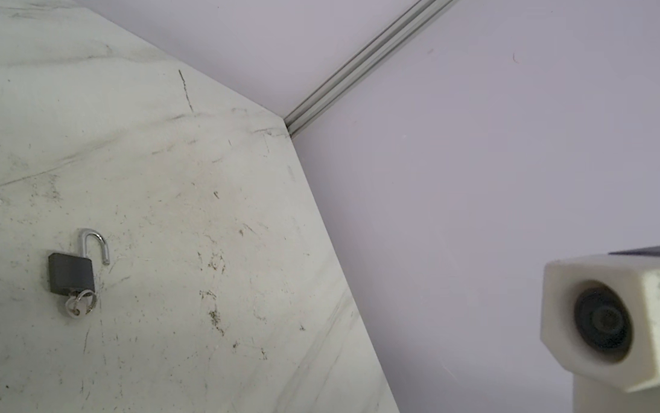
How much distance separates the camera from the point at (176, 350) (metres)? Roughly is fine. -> Looks like 0.35 metres.
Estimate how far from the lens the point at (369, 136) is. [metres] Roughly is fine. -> That's 0.81 metres.
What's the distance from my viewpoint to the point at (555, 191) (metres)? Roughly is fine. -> Roughly 0.66 metres.
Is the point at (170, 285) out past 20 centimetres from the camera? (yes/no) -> yes
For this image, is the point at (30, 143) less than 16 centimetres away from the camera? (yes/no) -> no
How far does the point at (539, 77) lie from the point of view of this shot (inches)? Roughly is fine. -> I'd say 27 inches.
